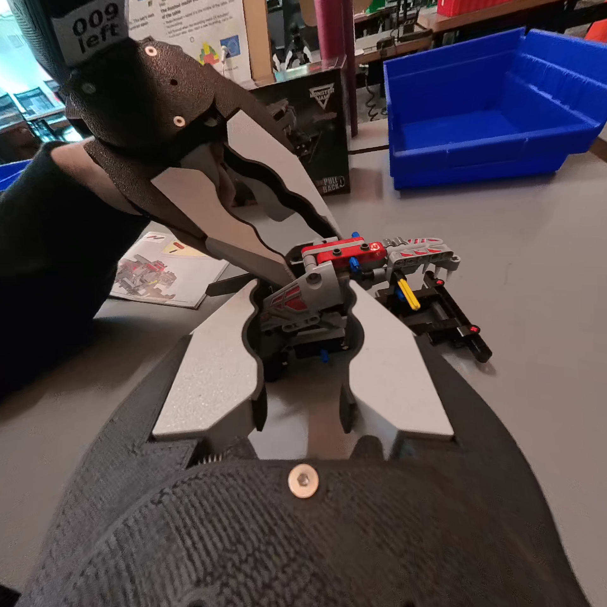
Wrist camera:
Could you estimate how much farther the surface at (x=559, y=281) is from the camera than the surface at (x=196, y=182) (centimeters)? Just the number.

6.8

By how much does the camera's distance to the surface at (x=196, y=15) exceed its distance to the surface at (x=584, y=115) (centimeters)? Just the number.

11.2

What's the camera depth reading for the surface at (x=111, y=216) (centimeters)? Just the number.

20.1

Quick one: depth of the surface at (x=203, y=361) (centimeters)? Just the number.

8.1

Estimate the true distance between the surface at (x=111, y=216) and the surface at (x=203, y=361). (in centimeters) Just the number.

19.1

What's the depth to the surface at (x=440, y=174) (centimeters)? Just the number.

32.3

